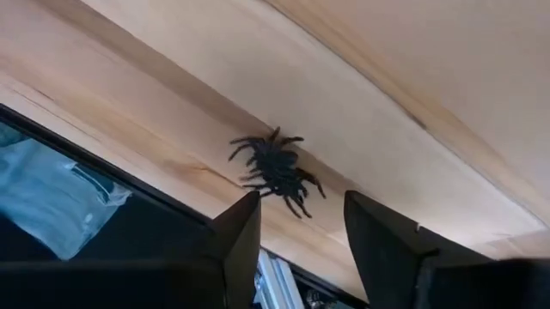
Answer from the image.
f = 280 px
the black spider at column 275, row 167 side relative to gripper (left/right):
left
